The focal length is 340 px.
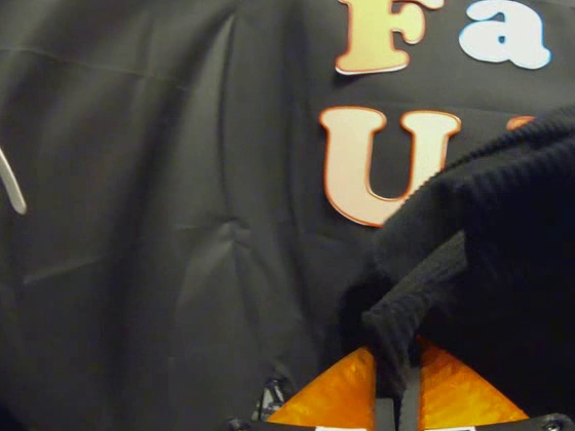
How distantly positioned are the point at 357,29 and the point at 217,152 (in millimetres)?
577

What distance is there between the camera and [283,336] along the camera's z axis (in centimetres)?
104.1

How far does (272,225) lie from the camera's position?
999 mm

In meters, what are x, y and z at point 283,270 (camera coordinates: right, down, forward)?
(-0.017, 0.192, 1.015)

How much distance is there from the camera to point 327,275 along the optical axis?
0.947m

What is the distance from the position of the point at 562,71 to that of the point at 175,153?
104.5cm

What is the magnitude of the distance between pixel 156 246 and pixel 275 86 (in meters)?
0.619

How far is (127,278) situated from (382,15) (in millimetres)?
1014

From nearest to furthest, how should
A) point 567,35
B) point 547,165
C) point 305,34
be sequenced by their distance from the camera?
point 547,165 < point 567,35 < point 305,34

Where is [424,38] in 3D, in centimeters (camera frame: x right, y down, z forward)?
(33.8, -55.4, 71.8)

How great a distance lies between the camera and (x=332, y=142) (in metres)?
0.863

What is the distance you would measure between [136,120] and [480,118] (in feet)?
2.694

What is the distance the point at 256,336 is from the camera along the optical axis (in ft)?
3.312

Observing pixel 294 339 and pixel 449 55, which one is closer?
pixel 449 55

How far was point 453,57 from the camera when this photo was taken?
0.687m

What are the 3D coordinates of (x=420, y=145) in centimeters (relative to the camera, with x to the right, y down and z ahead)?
(32.1, -19.8, 74.1)

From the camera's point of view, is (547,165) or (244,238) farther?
(244,238)

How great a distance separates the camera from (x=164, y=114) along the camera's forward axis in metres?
0.751

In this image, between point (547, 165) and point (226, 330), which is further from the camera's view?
point (226, 330)

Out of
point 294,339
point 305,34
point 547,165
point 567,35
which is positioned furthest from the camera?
point 294,339

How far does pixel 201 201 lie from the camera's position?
891 millimetres

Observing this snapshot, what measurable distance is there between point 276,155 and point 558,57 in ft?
2.871

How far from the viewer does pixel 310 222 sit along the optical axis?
0.952 metres
